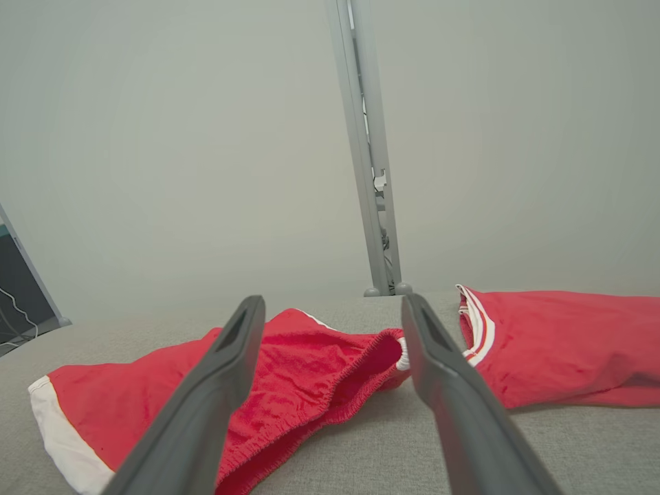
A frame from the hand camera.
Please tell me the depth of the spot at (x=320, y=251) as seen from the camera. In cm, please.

76.5 centimeters

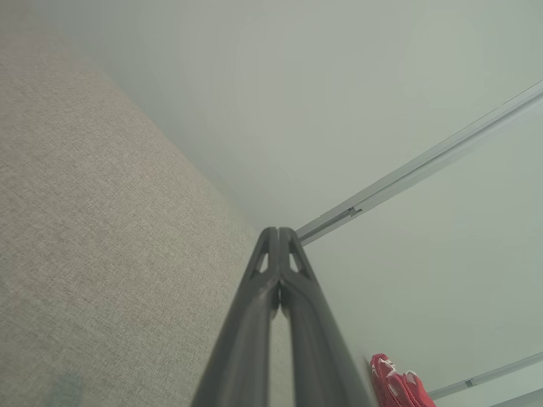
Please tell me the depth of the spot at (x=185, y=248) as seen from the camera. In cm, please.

27.0 centimeters

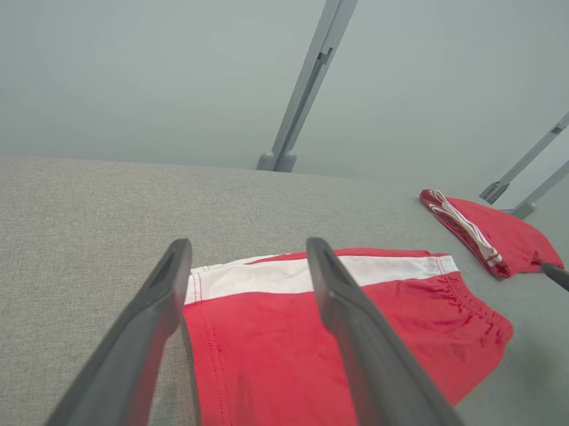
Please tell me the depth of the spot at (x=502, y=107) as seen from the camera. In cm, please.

94.3 centimeters

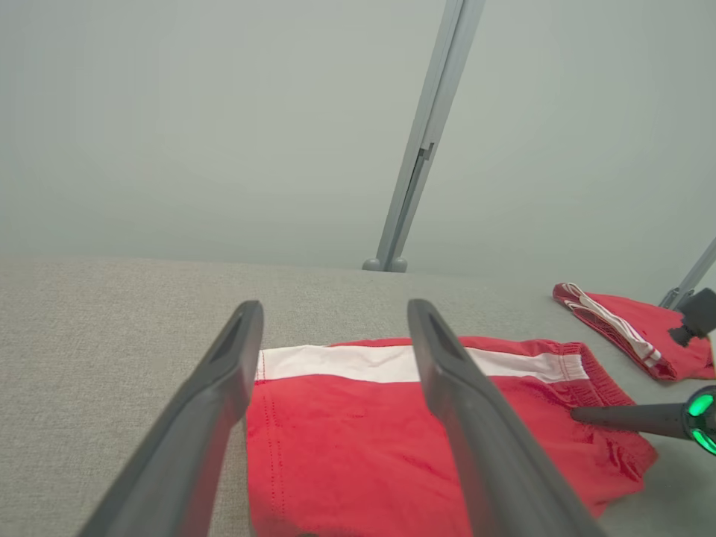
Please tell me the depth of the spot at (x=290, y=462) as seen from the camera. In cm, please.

20.1 centimeters

